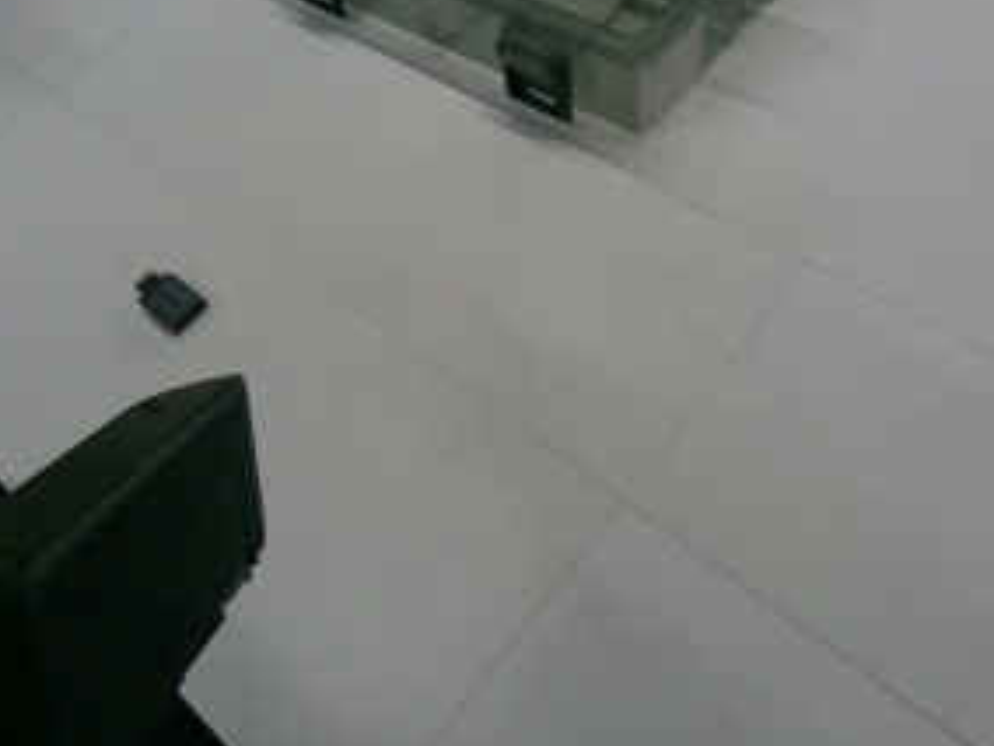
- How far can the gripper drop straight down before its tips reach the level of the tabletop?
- The drop is 9.4 cm.
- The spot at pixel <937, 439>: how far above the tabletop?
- It's 0.0 cm up.
